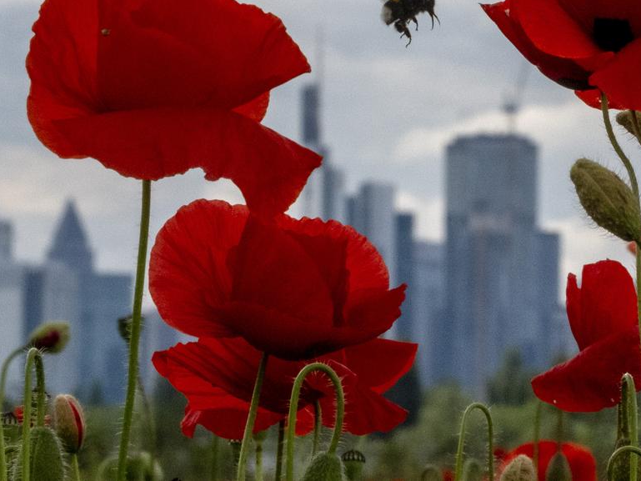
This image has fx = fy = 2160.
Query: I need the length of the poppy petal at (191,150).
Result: Estimated 7.3 centimetres.
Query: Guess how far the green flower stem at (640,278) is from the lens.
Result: That's 55.2 centimetres.
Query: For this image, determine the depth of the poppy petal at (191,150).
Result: Around 53.1 centimetres.
